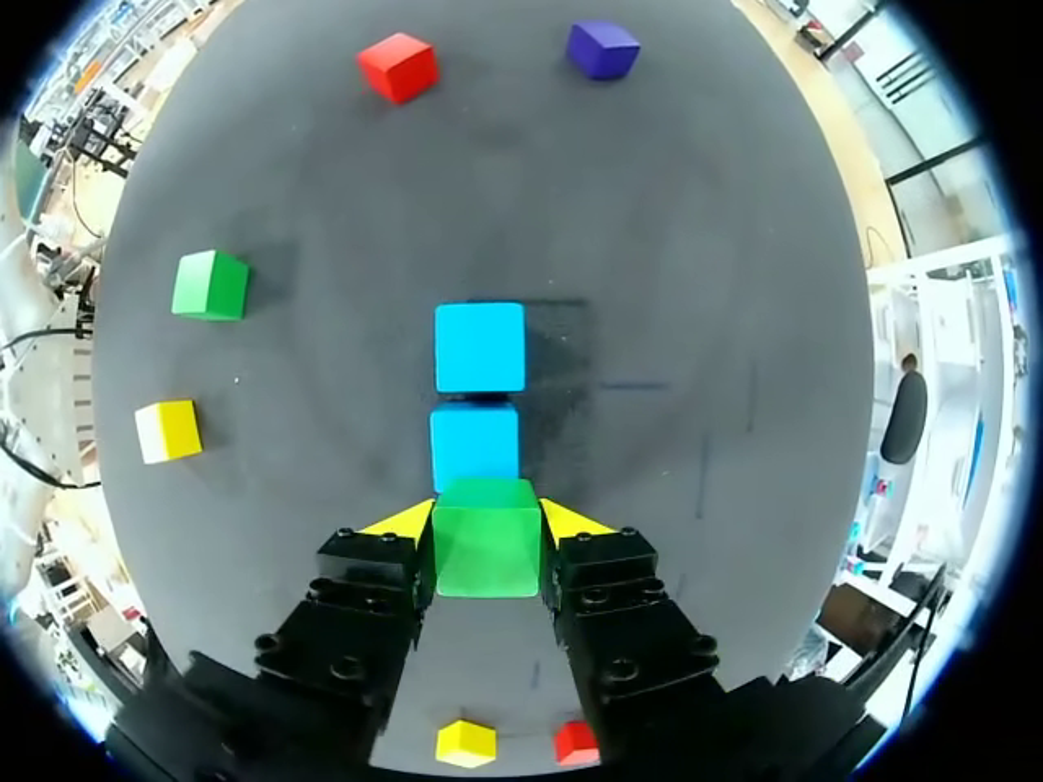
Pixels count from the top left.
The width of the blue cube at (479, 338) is 2.9 centimeters.
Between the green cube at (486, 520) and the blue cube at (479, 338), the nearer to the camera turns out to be the green cube.
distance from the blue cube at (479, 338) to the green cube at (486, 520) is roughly 5.8 centimeters
